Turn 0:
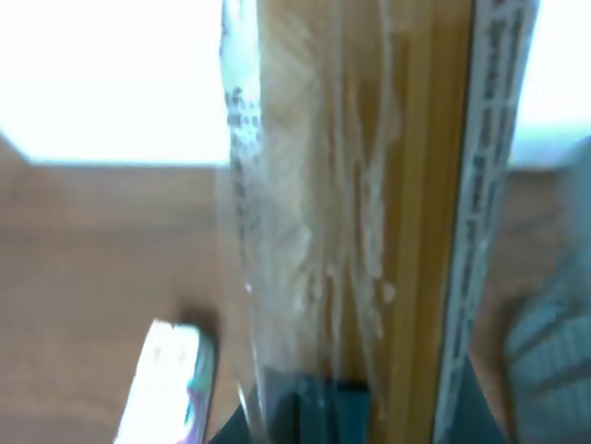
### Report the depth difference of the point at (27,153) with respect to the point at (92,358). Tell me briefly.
Roughly 168mm farther from the camera.

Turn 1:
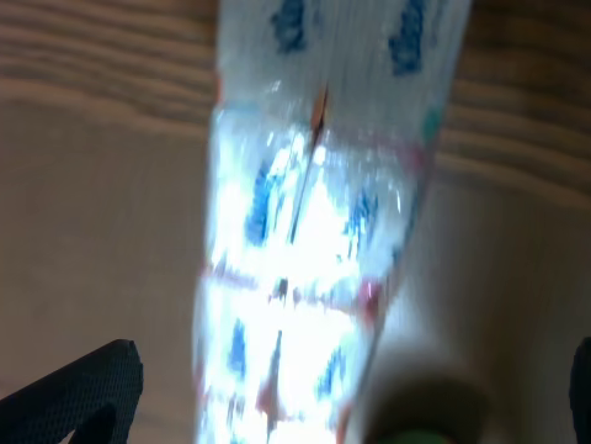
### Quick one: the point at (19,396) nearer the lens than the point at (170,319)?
yes

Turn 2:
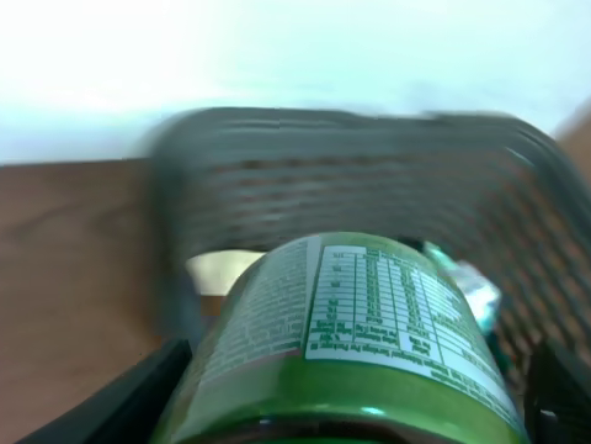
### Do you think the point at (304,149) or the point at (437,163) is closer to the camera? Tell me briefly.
Pretty sure it's the point at (304,149).

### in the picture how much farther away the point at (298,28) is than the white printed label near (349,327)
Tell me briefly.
Close to 419mm.

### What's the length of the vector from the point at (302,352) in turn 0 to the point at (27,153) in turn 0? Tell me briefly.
roughly 745mm

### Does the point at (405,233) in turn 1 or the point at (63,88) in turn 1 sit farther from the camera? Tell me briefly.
That would be the point at (63,88) in turn 1.

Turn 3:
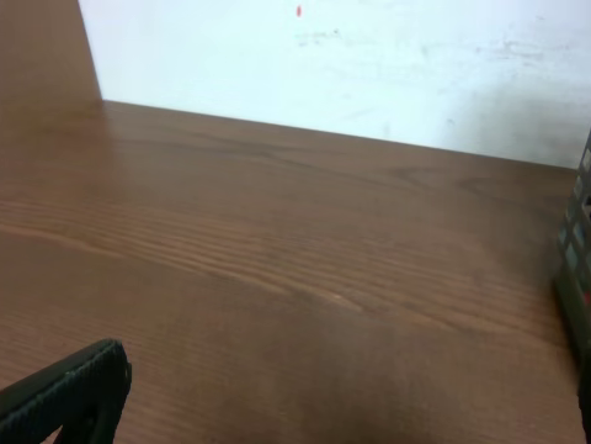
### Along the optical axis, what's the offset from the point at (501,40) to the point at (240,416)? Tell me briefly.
-240mm, approximately.

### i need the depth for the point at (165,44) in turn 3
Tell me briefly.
It's about 643mm away.

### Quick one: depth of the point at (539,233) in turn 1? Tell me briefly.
175mm, roughly.

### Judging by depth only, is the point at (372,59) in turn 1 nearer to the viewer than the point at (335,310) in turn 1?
yes

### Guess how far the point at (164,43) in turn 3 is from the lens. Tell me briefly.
Estimated at 643mm.

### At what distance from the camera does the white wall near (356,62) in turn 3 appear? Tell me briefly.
That's 567mm.

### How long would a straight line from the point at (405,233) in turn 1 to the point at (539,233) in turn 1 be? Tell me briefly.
About 97mm apart.

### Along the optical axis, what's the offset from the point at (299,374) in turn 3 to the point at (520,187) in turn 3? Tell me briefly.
About 225mm further away.

